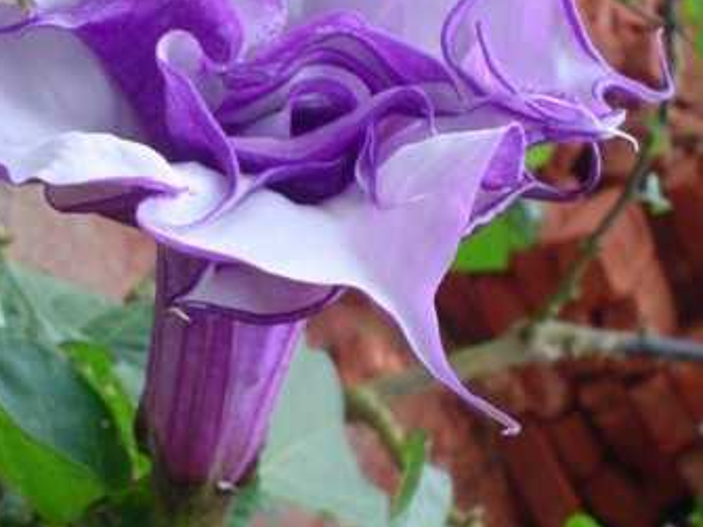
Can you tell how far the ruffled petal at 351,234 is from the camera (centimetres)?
35.9 cm
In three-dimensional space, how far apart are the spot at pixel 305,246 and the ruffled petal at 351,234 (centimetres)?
0.9 cm
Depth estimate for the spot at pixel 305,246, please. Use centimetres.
35.3 cm
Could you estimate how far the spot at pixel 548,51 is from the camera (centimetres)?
40.2 cm
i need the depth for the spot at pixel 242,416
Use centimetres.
44.8 cm
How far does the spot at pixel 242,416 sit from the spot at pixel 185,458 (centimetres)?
1.4 cm
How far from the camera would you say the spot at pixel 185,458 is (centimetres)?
45.2 cm
